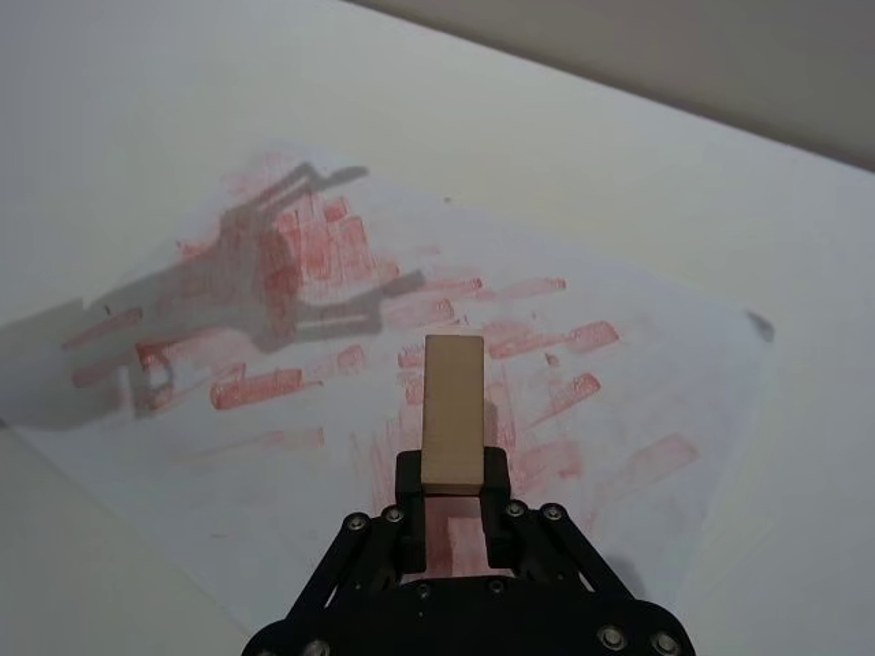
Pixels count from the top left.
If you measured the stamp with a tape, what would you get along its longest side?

Roughly 0.049 m at its longest.

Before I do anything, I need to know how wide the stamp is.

Close to 0.019 m.

